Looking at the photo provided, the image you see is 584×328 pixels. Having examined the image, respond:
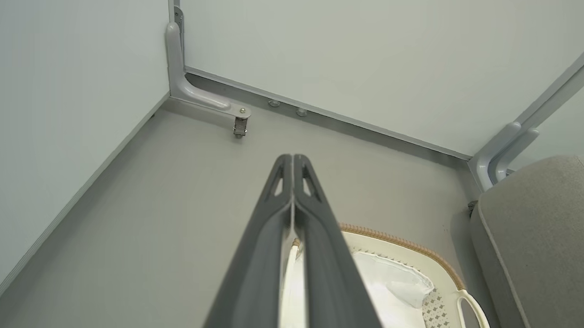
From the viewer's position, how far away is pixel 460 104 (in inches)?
27.58

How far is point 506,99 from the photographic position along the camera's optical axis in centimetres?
67.3

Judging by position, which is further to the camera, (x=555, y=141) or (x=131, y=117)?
(x=555, y=141)

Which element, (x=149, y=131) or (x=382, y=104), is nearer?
(x=149, y=131)

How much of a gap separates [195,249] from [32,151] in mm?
297

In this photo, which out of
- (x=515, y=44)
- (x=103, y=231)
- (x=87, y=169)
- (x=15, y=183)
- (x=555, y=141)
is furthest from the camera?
(x=555, y=141)

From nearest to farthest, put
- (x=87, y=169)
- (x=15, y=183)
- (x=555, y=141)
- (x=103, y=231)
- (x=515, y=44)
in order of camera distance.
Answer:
(x=15, y=183), (x=87, y=169), (x=103, y=231), (x=515, y=44), (x=555, y=141)

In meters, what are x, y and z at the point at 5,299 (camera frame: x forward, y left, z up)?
(0.367, 0.433, -0.208)

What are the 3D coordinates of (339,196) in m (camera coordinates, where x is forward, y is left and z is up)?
(0.674, -0.124, -0.082)

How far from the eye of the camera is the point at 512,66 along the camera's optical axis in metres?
0.611

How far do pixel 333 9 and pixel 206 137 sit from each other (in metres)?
0.437

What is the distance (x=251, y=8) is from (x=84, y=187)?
0.508 metres

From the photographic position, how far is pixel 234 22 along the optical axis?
616 millimetres

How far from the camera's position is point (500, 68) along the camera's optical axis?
2.025ft

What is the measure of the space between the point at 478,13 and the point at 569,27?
0.211m

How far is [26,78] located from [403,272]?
2.015ft

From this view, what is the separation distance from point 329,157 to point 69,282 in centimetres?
62.1

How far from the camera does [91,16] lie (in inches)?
12.56

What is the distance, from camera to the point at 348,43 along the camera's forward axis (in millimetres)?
620

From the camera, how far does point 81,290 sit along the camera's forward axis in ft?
1.336

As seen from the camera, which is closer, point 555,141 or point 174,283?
point 174,283

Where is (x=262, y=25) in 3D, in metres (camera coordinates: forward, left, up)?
(0.613, 0.069, 0.339)

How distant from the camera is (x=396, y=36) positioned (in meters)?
0.594
